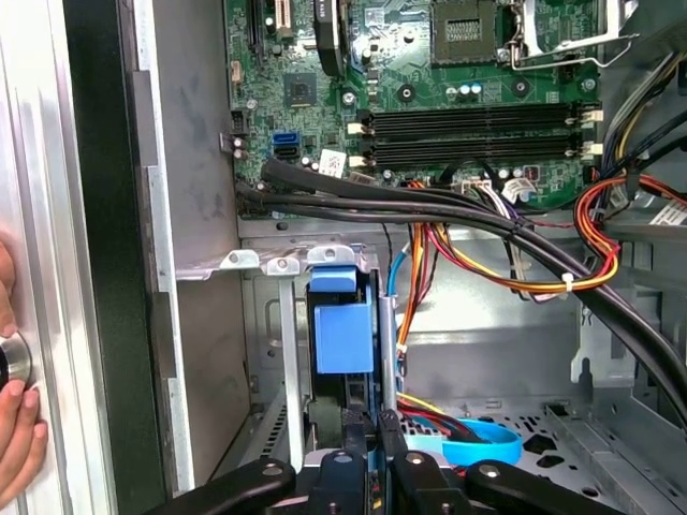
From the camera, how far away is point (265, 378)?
323mm

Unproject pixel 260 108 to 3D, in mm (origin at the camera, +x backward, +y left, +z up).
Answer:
(-290, 57, 105)

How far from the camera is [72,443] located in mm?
342

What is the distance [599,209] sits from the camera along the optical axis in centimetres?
27.0

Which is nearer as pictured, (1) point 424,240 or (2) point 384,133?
(1) point 424,240

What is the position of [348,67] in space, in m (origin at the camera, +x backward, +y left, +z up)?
(-0.283, -0.003, 0.131)

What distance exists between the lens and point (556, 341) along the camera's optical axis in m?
0.312

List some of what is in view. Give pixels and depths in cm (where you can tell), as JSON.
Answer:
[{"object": "green motherboard", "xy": [429, 96], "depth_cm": 28.3}, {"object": "metal drive cage", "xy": [281, 321]}, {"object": "disk", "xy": [340, 339], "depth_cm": 16.0}]

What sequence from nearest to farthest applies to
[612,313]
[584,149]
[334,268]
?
[334,268] < [612,313] < [584,149]

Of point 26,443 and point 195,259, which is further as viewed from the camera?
point 26,443

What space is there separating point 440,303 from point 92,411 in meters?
0.290

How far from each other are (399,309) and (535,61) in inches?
7.51

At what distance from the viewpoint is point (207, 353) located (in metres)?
0.241

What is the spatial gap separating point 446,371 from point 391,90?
206 millimetres

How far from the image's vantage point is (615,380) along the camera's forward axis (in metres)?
0.254

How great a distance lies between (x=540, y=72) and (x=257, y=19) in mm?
190

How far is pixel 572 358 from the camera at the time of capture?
0.837 ft

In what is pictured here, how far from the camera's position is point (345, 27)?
0.235 m
